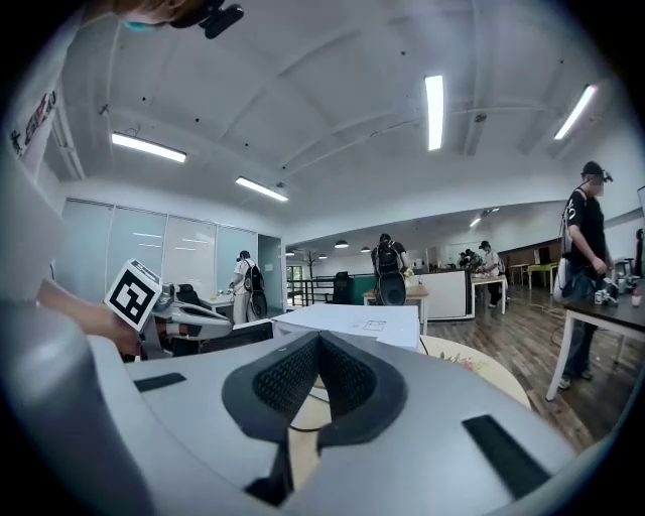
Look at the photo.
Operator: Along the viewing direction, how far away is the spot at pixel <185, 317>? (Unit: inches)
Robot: About 6.7 in.
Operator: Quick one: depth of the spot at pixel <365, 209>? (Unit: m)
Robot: 3.616 m, roughly.
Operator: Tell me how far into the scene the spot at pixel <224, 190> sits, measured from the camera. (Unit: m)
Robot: Roughly 3.483 m from the viewpoint.
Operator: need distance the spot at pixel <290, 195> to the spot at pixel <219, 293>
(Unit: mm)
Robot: I'd say 3445 mm.
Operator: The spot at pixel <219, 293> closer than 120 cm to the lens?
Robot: No.
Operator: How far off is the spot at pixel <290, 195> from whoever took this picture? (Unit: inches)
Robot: Roughly 179.4 in.
